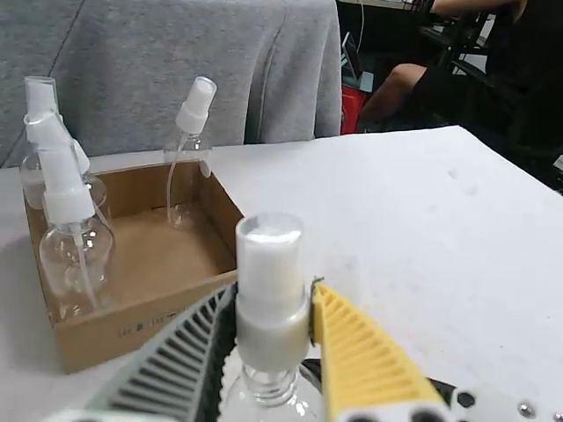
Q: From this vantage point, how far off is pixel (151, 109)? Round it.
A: Pixel (151, 109) is at a depth of 18 in.
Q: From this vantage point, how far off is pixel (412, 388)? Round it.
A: Pixel (412, 388) is at a depth of 3 in.
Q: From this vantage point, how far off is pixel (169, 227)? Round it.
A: Pixel (169, 227) is at a depth of 15 in.
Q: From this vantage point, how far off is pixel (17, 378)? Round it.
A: Pixel (17, 378) is at a depth of 10 in.
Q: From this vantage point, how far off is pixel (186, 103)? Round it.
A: Pixel (186, 103) is at a depth of 13 in.
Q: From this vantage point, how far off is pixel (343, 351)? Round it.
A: Pixel (343, 351) is at a depth of 4 in.
